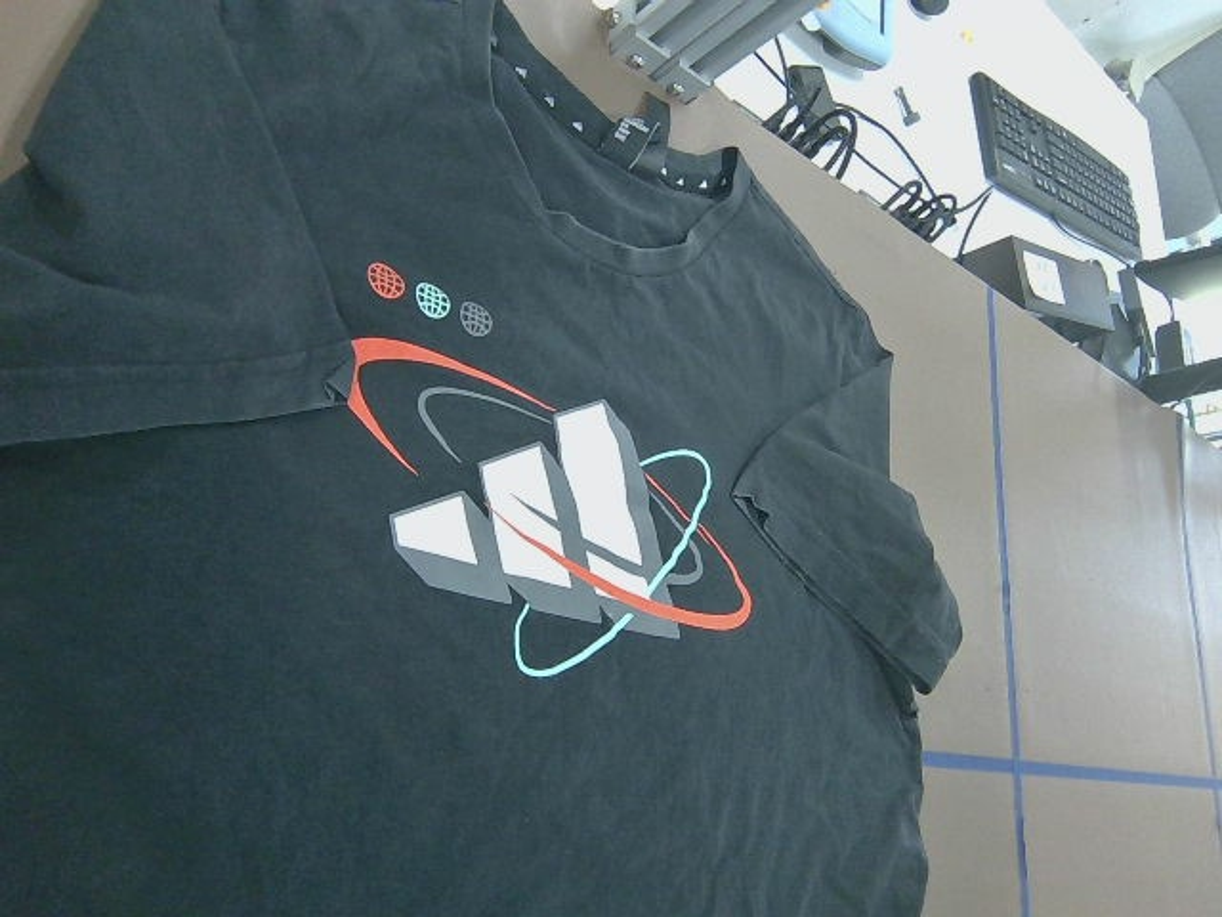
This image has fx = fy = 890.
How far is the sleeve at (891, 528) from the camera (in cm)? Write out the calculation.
True size ≈ 15.9 cm
Endpoints: (800, 412), (957, 612)
Apparent size = sqrt((957 - 800)^2 + (612 - 412)^2) = 254 px
Depth = focal length * true size / apparent size = 890 * 15.9 / 254 = 55.7 cm
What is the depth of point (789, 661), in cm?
51.2
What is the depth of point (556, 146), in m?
0.472
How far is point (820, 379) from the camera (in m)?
0.582
